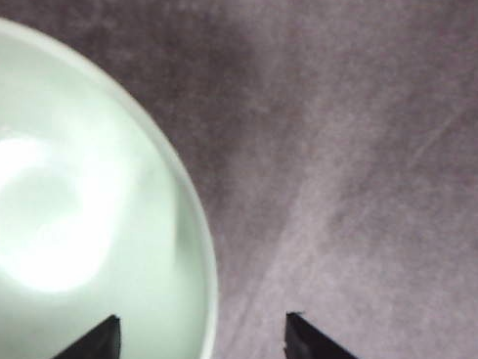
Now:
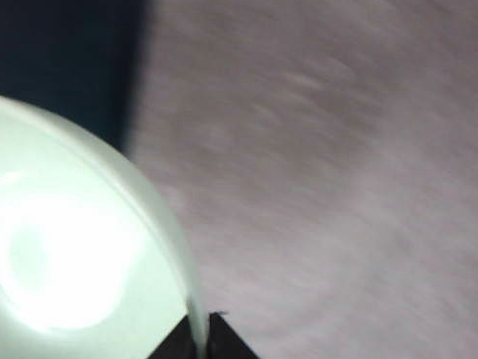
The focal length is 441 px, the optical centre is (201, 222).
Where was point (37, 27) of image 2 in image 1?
out of view
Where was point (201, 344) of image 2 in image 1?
on the gripper
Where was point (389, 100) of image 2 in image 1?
[233, 6]
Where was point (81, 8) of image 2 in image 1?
out of view
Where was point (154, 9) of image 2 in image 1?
out of view
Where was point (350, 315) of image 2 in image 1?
[239, 339]
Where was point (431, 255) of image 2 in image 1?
[337, 237]
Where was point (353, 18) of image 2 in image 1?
out of view
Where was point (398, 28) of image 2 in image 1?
out of view
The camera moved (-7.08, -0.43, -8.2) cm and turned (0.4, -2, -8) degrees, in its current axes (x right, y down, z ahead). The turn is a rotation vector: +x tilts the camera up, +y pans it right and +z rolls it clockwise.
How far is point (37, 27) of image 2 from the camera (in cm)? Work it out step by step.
In image 1: out of view, so can't triangulate
Estimated depth ≈ 24.5 cm
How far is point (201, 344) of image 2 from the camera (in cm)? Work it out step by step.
In image 1: it moves with the camera, so can't triangulate
Estimated depth ≈ 10.7 cm
